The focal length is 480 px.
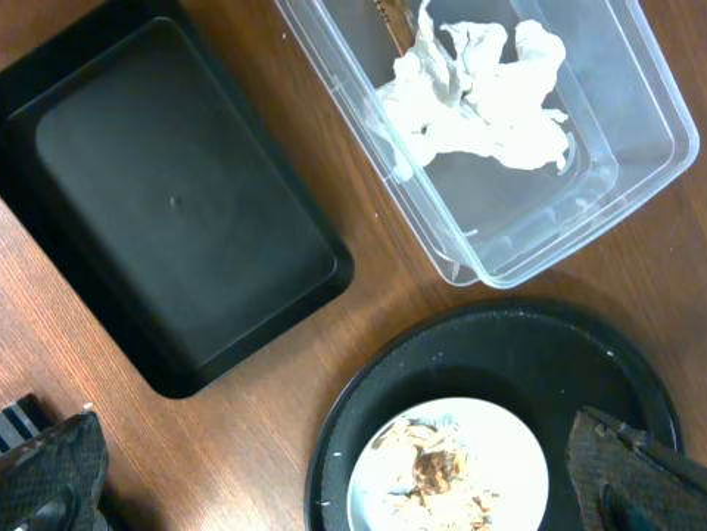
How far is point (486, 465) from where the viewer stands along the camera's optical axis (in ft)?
1.463

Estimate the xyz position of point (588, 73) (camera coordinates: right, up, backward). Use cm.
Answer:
(19.4, 15.9, -39.8)

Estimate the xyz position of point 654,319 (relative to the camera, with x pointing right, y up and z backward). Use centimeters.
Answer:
(29.2, -5.2, -46.7)

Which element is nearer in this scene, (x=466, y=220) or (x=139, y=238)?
(x=139, y=238)

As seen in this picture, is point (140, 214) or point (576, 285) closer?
point (140, 214)

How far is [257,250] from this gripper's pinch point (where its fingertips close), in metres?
0.322

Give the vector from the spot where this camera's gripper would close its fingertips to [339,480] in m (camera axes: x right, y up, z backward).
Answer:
(-0.010, -0.161, -0.338)

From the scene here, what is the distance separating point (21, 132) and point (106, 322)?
0.165 meters

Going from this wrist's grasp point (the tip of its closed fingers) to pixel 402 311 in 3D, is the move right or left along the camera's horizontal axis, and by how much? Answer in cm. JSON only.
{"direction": "right", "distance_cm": 4.7}

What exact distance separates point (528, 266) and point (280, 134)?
0.727ft

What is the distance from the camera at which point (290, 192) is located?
40.3cm

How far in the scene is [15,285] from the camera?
380 mm

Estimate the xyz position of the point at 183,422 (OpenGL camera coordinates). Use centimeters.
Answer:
(-14.8, -13.7, -41.1)

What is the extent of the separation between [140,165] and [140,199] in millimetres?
27

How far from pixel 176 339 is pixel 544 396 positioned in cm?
34.0

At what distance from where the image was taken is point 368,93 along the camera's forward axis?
0.303 metres

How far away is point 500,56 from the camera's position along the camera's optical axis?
0.410 m

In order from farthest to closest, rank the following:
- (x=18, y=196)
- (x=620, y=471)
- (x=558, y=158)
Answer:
(x=558, y=158)
(x=18, y=196)
(x=620, y=471)

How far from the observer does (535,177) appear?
16.98 inches

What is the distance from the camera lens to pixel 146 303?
396 mm

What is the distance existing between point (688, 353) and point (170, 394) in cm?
48.8

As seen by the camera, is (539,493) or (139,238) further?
(539,493)

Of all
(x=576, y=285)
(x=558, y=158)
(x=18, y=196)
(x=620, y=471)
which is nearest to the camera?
(x=620, y=471)

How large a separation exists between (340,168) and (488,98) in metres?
0.132

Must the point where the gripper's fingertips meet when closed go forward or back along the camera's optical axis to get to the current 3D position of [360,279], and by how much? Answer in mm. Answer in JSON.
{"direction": "forward", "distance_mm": 326}

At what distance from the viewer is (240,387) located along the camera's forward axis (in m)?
0.415

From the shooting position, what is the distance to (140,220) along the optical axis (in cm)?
38.8
